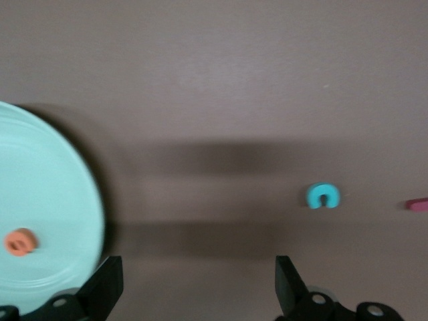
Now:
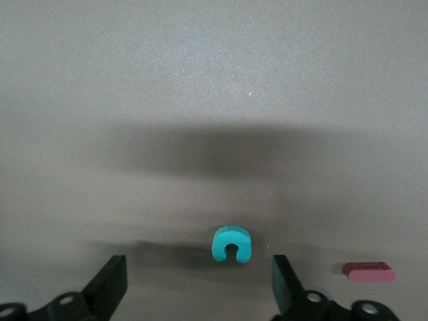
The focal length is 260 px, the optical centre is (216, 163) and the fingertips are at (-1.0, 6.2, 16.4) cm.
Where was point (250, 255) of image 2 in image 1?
[338, 201]
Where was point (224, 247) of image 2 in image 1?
[318, 197]
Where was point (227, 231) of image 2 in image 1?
[319, 185]
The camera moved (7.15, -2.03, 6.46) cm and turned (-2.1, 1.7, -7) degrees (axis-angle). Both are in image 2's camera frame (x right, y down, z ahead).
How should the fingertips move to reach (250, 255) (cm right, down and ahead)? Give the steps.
In image 1: (338, 201)
Lens distortion: small
With the camera's turn undone = (338, 201) rotated by (2.1, -1.7, 7) degrees = (323, 205)
Parallax in x = 323 − 250 = 73 px
Pixels from centre = 323 − 216 = 107 px
Depth = (focal length × move right − pixels from centre × move ahead) / parallax = (260 × 7.15 − 107 × 6.46) / 73 = (1859 − 691.22) / 73 = 1167.78 / 73 = 16.0 cm
Right of the camera = (x − centre x) × depth / focal length = (250 − 216) × 16.0 / 260 = 2.1 cm
Down from the camera = (y − centre y) × depth / focal length = (255 − 163) × 16.0 / 260 = 5.7 cm
From the fingertips = (right, down, depth) − fingertips = (2.1, 5.7, 16.0) − (-1.0, 6.2, 16.4) = (3.1, -0.5, -0.4) cm
Between the fingers? maybe
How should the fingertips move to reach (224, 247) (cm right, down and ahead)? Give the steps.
In image 1: (318, 197)
Lens distortion: small
With the camera's turn undone = (318, 197) rotated by (2.1, -1.7, 7) degrees = (305, 199)
Parallax in x = 305 − 224 = 81 px
Pixels from centre = 305 − 216 = 89 px
Depth = (focal length × move right − pixels from centre × move ahead) / parallax = (260 × 7.15 − 89 × 6.46) / 81 = (1859 − 574.94) / 81 = 1284.06 / 81 = 15.9 cm
Right of the camera = (x − centre x) × depth / focal length = (224 − 216) × 15.9 / 260 = 0.5 cm
Down from the camera = (y − centre y) × depth / focal length = (247 − 163) × 15.9 / 260 = 5.1 cm
From the fingertips = (right, down, depth) − fingertips = (0.5, 5.1, 15.9) − (-1.0, 6.2, 16.4) = (1.5, -1.1, -0.5) cm
Between the fingers? maybe
